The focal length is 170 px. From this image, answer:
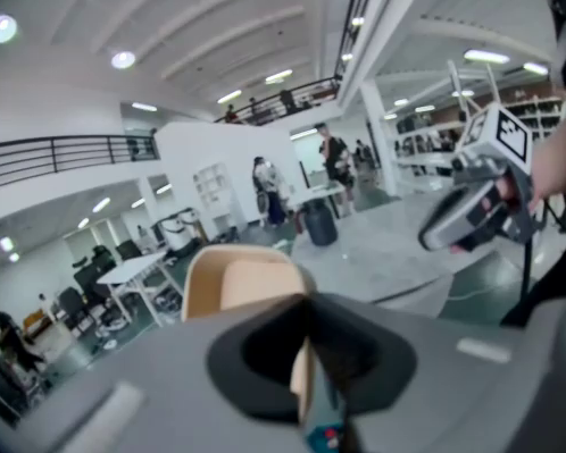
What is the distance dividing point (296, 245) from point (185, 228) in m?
4.35

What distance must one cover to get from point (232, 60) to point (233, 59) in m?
0.08

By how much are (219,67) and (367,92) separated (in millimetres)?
6060

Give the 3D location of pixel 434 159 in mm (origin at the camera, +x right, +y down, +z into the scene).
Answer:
(1993, -861, 1634)

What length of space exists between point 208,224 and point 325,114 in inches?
189.45

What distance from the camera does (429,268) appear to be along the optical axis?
39.6cm

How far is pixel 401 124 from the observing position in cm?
199.8

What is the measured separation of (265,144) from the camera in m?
3.96

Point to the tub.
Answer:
[241, 283]

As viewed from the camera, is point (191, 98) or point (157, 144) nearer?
point (157, 144)

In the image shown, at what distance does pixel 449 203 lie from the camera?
153mm

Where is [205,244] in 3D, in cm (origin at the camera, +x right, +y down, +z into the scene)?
(-207.9, 50.3, 445.2)

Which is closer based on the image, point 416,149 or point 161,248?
point 416,149

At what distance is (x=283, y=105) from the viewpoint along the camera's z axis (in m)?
4.98

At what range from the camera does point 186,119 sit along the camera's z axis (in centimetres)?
626.4

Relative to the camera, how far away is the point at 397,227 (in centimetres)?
66.4

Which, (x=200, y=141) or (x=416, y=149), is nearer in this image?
(x=416, y=149)

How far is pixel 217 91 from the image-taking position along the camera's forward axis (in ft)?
21.24
